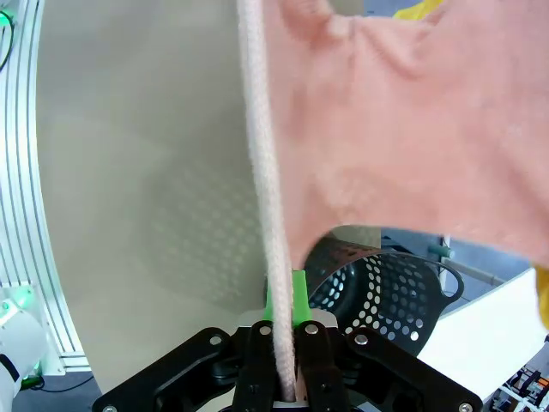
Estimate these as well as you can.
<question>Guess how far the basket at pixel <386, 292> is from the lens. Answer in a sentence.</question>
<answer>I'd estimate 0.512 m.</answer>
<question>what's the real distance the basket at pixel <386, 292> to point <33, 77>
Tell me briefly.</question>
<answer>Somewhere around 0.822 m.</answer>
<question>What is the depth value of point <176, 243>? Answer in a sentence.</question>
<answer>It's about 0.477 m away.</answer>
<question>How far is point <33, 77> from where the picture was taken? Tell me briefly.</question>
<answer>Approximately 0.464 m.</answer>
